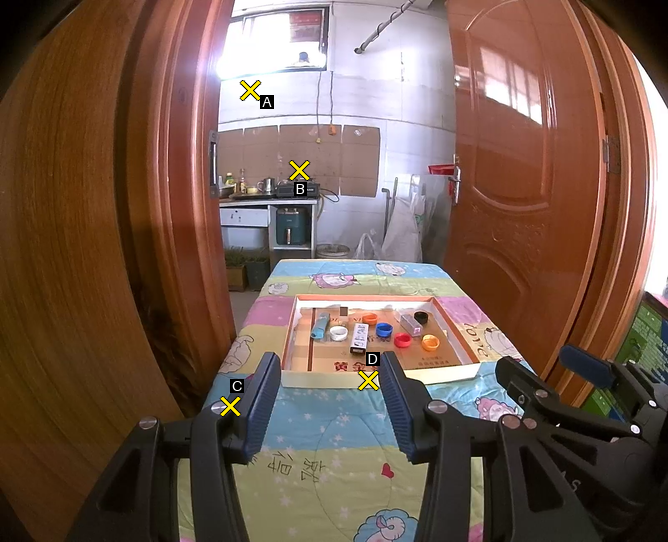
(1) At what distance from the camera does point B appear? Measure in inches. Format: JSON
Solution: {"estimate_in": 81.5}
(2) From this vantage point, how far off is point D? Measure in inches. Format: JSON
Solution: {"estimate_in": 13.1}
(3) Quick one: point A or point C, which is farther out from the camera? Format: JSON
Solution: {"estimate": "point A"}
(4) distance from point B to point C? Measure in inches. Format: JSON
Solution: {"estimate_in": 90.3}
